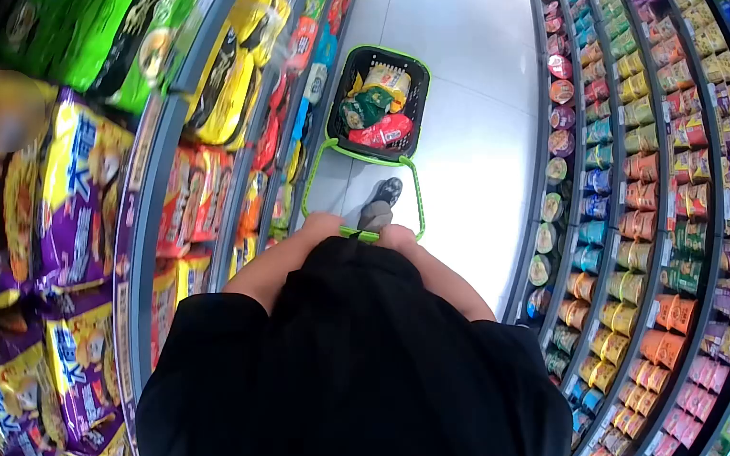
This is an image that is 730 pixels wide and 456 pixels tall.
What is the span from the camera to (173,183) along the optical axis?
0.38 metres

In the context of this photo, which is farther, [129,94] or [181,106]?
[181,106]

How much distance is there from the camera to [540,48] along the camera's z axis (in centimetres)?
150.4

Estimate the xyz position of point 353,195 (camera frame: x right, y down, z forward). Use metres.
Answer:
(-0.058, -0.170, 1.518)

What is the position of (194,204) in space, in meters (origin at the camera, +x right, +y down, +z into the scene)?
(-0.303, -0.043, 0.461)

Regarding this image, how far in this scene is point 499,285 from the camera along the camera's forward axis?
1.75 meters

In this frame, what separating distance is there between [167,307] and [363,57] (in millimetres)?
1229

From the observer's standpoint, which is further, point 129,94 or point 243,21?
point 243,21

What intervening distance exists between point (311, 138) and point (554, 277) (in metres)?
1.48

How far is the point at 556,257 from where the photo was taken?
139.1 centimetres

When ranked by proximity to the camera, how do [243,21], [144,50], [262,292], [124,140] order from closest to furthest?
[144,50] → [124,140] → [262,292] → [243,21]

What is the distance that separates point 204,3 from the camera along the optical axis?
26.6cm

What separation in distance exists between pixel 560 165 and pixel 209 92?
66.88 inches

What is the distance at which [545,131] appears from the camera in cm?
151.1

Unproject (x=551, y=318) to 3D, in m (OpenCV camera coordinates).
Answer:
(0.988, 0.469, 1.268)

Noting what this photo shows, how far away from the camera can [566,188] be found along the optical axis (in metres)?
1.46

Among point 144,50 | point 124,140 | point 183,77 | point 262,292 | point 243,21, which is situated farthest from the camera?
point 243,21

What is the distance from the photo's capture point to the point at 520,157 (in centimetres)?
167.4

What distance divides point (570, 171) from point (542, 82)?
66.0 centimetres

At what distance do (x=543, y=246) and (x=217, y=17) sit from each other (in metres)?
1.72

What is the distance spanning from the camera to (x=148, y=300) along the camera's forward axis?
0.32 m

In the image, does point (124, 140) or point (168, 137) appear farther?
point (168, 137)

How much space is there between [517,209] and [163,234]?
184.4cm
